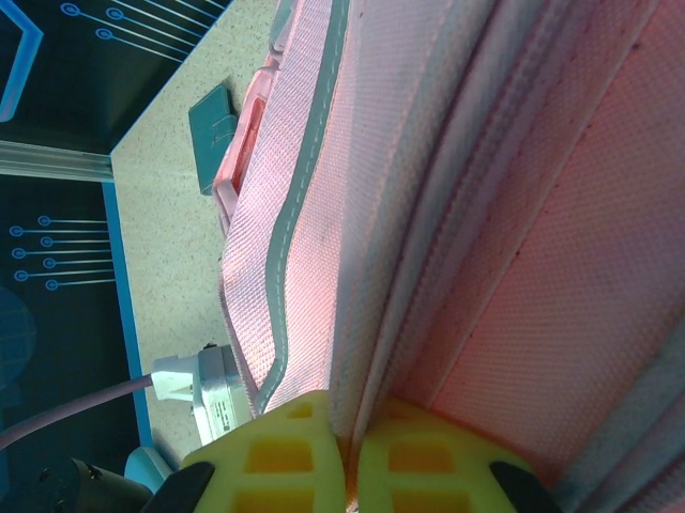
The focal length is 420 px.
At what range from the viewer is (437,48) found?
6.0 centimetres

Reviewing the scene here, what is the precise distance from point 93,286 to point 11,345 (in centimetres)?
14.5

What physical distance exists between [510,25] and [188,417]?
60.9 centimetres

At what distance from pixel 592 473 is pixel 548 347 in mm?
20

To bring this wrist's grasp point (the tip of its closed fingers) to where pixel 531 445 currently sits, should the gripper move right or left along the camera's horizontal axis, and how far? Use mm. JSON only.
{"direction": "right", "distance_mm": 29}

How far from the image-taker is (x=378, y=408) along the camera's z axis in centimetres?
7.4

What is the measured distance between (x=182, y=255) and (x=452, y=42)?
55.1 cm

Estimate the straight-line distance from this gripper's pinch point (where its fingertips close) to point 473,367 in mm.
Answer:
34

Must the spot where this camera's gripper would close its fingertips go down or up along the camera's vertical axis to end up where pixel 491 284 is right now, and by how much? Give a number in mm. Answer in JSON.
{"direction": "up", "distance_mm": 31}

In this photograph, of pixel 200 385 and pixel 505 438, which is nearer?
pixel 505 438

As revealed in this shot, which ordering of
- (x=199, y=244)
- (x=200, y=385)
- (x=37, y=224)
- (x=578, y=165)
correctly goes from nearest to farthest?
(x=578, y=165)
(x=200, y=385)
(x=199, y=244)
(x=37, y=224)

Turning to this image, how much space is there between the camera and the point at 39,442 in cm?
62.0

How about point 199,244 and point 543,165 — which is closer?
point 543,165

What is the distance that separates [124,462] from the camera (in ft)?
2.27

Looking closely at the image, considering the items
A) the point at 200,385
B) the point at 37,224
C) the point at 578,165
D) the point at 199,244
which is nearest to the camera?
the point at 578,165

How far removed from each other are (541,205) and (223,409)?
213mm

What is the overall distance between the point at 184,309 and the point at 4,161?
0.40m

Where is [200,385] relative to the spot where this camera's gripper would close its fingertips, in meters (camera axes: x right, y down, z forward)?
(-0.079, 0.033, 0.132)

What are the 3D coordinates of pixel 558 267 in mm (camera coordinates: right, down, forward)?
(32, 1, 63)

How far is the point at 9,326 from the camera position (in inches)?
24.77

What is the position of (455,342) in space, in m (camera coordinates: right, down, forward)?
(0.019, 0.014, 0.073)

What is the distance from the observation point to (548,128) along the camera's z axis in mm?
61

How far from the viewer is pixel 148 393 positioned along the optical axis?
655 mm

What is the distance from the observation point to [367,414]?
73 millimetres

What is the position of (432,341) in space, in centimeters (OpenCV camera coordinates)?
(1.6, 1.5, 7.5)

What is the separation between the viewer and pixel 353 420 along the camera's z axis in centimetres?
7.5

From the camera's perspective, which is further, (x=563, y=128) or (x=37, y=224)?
(x=37, y=224)
